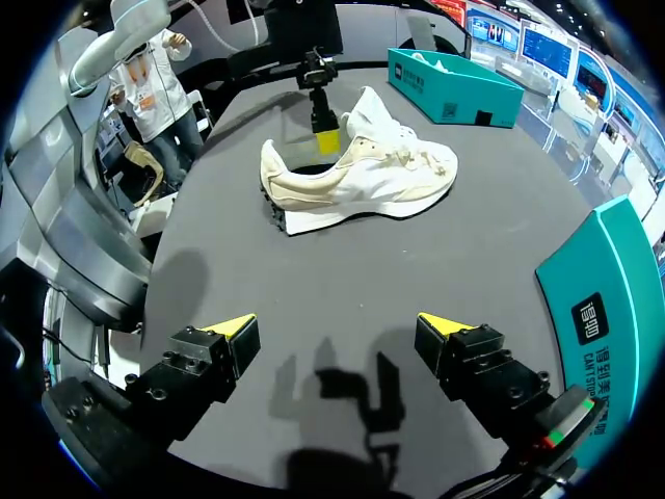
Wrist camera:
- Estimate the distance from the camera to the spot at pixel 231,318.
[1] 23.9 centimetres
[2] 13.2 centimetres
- [1] 23.9 centimetres
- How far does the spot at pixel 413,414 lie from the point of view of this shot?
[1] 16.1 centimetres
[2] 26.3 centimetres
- [1] 16.1 centimetres
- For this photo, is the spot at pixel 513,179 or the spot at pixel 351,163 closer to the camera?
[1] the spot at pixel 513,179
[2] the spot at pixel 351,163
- [2] the spot at pixel 351,163
